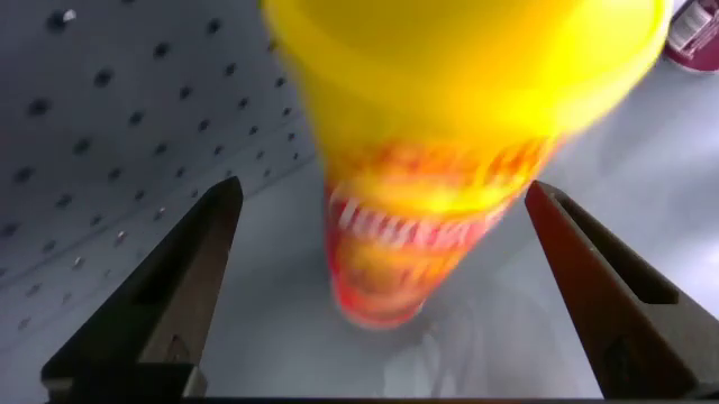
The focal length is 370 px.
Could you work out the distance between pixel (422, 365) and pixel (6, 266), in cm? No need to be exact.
I'd say 25 cm.
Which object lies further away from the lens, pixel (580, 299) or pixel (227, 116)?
Pixel (227, 116).
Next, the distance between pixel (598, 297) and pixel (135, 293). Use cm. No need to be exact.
I get 11 cm.
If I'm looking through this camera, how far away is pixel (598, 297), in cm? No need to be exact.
Close to 9 cm.
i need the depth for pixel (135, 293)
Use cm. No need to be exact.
Depth: 8 cm.
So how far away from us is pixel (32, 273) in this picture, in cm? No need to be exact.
Approximately 22 cm.
